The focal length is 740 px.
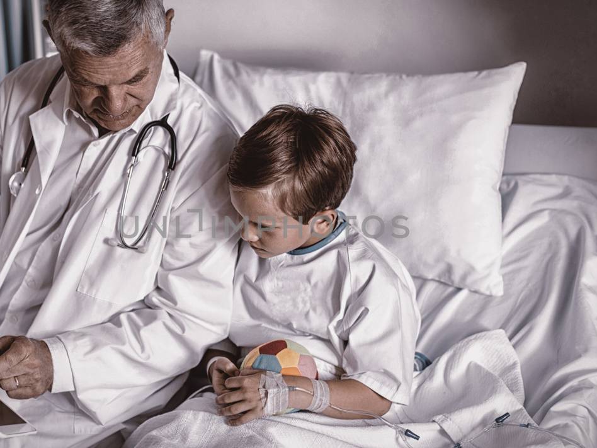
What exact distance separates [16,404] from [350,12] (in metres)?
1.44

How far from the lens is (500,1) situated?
6.75ft

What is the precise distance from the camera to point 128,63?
4.61 ft

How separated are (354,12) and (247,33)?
36 cm

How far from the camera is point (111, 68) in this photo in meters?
1.40

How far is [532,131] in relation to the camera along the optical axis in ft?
6.55

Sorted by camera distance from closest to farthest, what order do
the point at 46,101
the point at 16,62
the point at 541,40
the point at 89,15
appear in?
the point at 89,15 → the point at 46,101 → the point at 541,40 → the point at 16,62

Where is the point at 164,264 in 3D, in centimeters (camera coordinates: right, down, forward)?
(-28, 9, 153)

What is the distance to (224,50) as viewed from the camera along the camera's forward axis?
7.86ft

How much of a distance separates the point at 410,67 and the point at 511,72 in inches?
17.4

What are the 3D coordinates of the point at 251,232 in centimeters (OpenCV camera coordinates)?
(-9, 2, 140)

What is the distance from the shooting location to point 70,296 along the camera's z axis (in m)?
1.51

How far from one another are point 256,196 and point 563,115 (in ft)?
3.76

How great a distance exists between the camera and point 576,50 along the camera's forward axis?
205 centimetres

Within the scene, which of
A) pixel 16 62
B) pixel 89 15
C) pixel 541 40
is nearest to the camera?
pixel 89 15

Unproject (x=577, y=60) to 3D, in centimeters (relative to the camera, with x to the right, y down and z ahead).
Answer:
(76, -45, 205)

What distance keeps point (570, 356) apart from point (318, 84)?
2.89ft

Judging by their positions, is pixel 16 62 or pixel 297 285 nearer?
pixel 297 285

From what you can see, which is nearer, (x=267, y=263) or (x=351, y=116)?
(x=267, y=263)

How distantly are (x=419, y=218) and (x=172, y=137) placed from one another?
2.02ft

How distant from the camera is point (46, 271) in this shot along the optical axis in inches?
62.1

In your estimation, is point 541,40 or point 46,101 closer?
point 46,101

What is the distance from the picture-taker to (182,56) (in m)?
2.45
